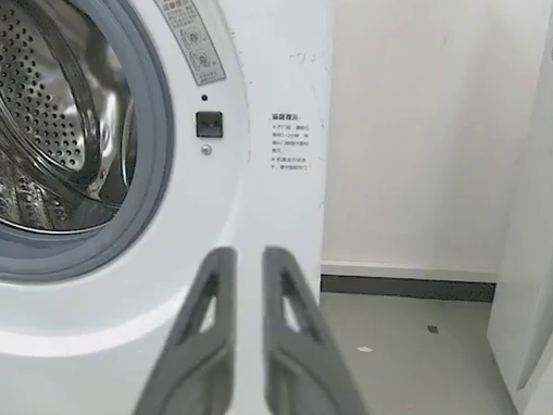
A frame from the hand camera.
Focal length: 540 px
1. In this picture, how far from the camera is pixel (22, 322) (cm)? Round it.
55
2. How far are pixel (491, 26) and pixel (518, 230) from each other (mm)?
320
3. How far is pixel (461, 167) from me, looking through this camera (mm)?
946
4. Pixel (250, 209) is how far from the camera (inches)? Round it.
18
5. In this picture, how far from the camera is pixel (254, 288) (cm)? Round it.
47
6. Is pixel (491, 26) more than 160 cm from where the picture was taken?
No
